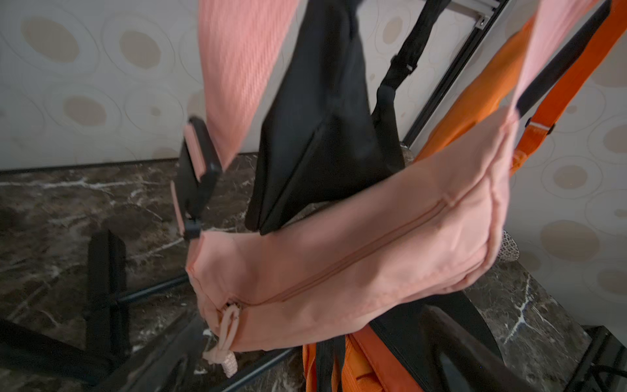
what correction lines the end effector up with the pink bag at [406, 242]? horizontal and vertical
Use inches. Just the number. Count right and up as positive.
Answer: [2, 0]
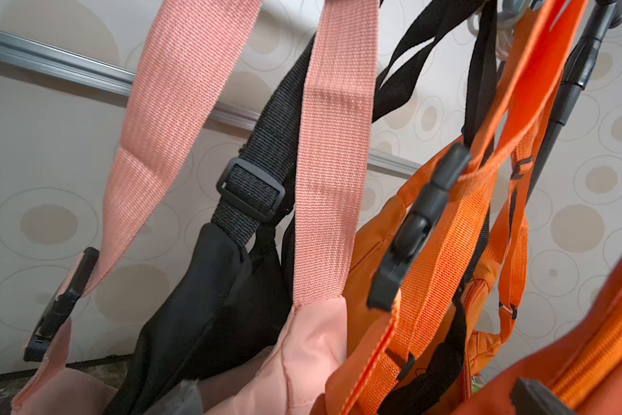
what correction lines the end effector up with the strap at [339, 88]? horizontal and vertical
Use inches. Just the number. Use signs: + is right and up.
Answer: [0, 3]
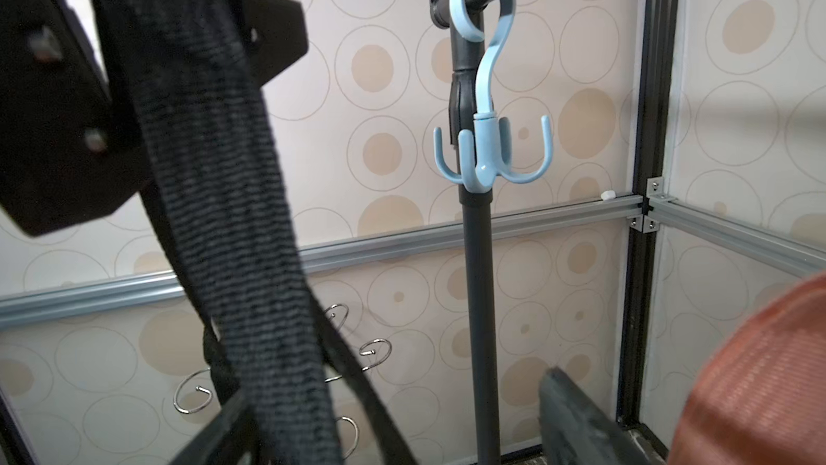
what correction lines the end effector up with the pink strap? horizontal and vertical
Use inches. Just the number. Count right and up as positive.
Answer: [4, 0]
